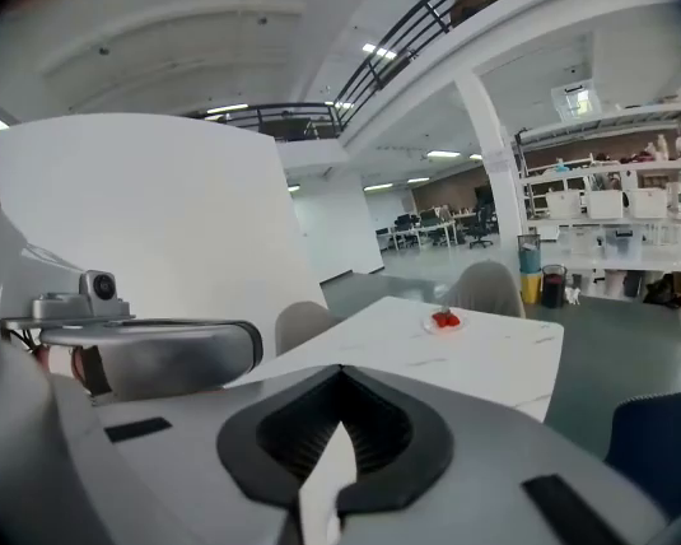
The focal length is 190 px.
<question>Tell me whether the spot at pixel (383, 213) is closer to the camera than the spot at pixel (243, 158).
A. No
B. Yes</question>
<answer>A</answer>
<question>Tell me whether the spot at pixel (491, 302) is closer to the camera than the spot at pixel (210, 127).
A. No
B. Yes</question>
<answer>B</answer>
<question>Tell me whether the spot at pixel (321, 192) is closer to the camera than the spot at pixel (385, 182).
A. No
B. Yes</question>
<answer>B</answer>
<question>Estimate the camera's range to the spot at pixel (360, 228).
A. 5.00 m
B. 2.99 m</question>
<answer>A</answer>
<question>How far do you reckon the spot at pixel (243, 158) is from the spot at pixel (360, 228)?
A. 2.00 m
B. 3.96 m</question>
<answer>B</answer>
